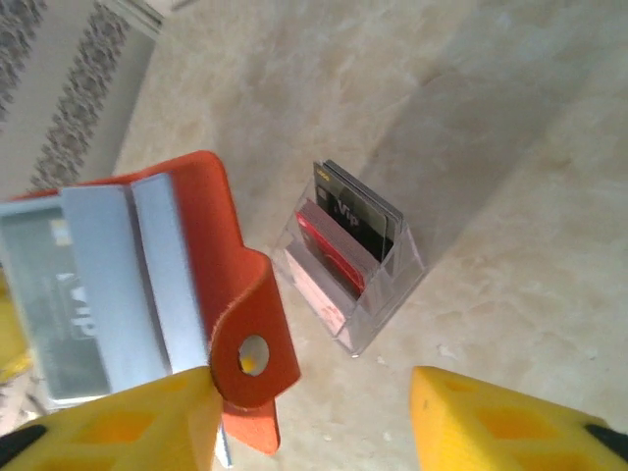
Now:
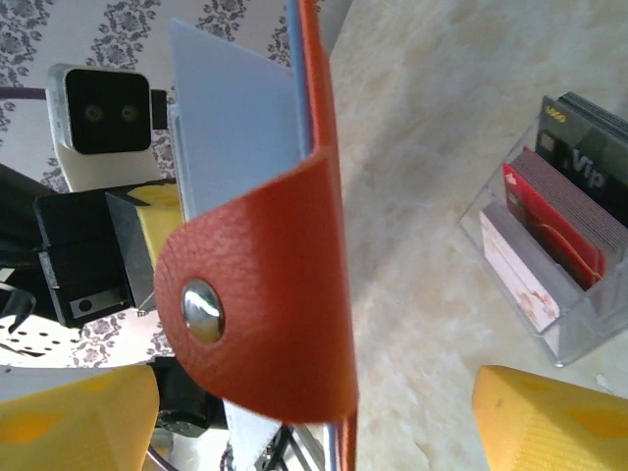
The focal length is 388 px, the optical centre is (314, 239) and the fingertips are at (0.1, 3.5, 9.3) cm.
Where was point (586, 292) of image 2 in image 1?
[357, 301]
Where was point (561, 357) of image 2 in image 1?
[355, 350]
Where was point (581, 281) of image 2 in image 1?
[355, 293]
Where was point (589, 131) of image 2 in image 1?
[343, 189]
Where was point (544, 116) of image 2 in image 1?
[316, 175]
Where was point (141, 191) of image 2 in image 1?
out of view
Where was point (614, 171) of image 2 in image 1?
[362, 215]
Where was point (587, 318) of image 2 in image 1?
[364, 318]
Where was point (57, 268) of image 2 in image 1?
out of view
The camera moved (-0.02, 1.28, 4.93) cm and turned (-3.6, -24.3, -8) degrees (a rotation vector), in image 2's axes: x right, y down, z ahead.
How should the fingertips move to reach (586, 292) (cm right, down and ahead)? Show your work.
Match in image 1: (357, 301)
Lens distortion: small
Corrected for the turn = (357, 301) rotated by (3.6, 24.3, 8) degrees = (532, 302)
Shift in x = 532 − 586 = -54 px
Pixels from centre = 532 − 314 = 218 px
Depth = (focal length × move right − pixels from centre × move ahead) / shift = (388 × (-0.02) − 218 × 4.93) / (-54) = (-7.76 − 1074.74) / (-54) = -1082.5 / (-54) = 20.0 cm
Right of the camera ≈ 14.2 cm
Down from the camera ≈ 2.8 cm
From the fingertips = (right, down, depth) − fingertips = (14.2, 2.8, 20.0) − (0.1, 3.5, 9.3) = (14.1, -0.7, 10.7) cm
If I closed now, would that point be between the fingertips? no
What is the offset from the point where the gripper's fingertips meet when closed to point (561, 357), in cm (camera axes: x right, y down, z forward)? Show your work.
Match in image 1: (355, 350)
Lens distortion: too large to triangulate
Estimated depth ≈ 23.1 cm
Right of the camera ≈ 15.0 cm
Down from the camera ≈ 7.1 cm
From the fingertips = (right, down, depth) − fingertips = (15.0, 7.1, 23.1) − (0.1, 3.5, 9.3) = (14.9, 3.6, 13.8) cm
If I closed now, would that point be between the fingertips? no
